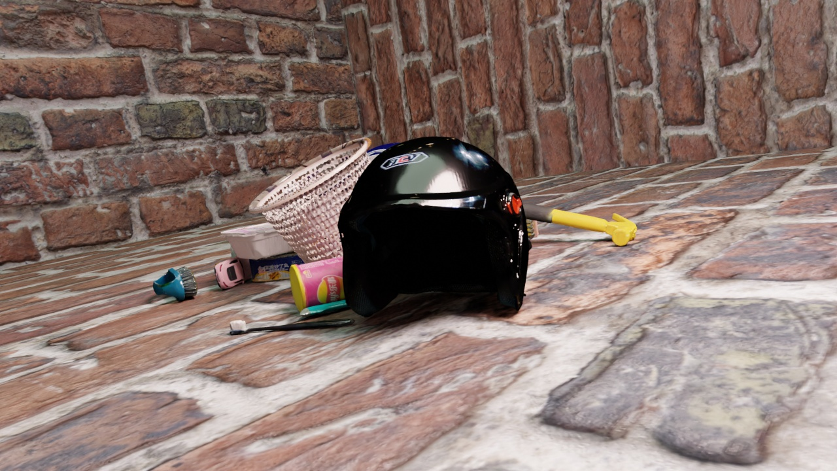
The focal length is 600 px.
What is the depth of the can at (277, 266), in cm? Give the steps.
Opposite edges: (244, 272), (304, 262)
Actual span across the line of sight ≈ 12.0 cm
Span in the image = √((304 − 244)² + (272 − 262)²) = 61 px
Depth = focal length × actual span / span in the image = 600 × 12.0 / 61 = 118.0 cm
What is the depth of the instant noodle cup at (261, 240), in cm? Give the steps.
Opposite edges: (221, 232), (293, 251)
Actual span across the line of sight ≈ 14.9 cm
Span in the image = √((293 − 221)² + (251 − 232)²) = 74 px
Depth = focal length × actual span / span in the image = 600 × 14.9 / 74 = 120.8 cm
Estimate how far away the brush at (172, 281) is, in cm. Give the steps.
Opposite edges: (152, 285), (197, 285)
Actual span across the line of sight ≈ 8.4 cm
Span in the image = 197 − 152 = 45 px
Depth = focal length × actual span / span in the image = 600 × 8.4 / 45 = 112.0 cm
